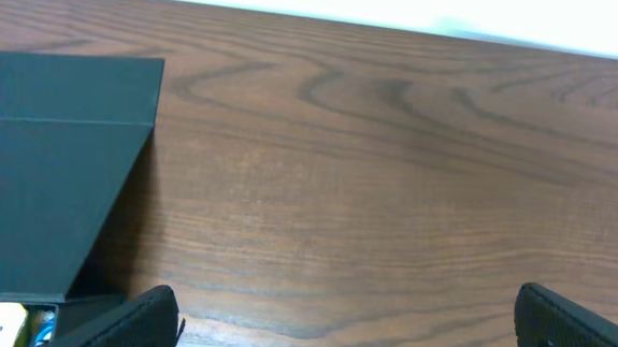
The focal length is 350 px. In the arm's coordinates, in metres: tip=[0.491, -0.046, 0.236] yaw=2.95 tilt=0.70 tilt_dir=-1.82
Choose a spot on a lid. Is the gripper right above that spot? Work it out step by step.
Lid: at (77, 100)
Going straight down, the gripper lands at: (330, 289)
Offset right in the picture ≈ -0.267 m
Offset up in the picture ≈ 0.188 m
Picture right, in the arm's axes = (cos(yaw), sin(yaw)) = (cos(2.95), sin(2.95)) = (-0.982, 0.190)
Picture up, in the arm's axes = (-sin(yaw), cos(yaw)) = (-0.190, -0.982)
Move = offset right · picture right + offset up · picture up = -0.267 · (-0.982, 0.190) + 0.188 · (-0.190, -0.982) = (0.226, -0.235) m
New position = tip + move = (0.491, -0.046) + (0.226, -0.235) = (0.717, -0.281) m
Distance to move = √(0.226² + (-0.235)²) = 0.326 m
Lined up (within 0.02 m)? 0.326 ≥ 0.02, so no
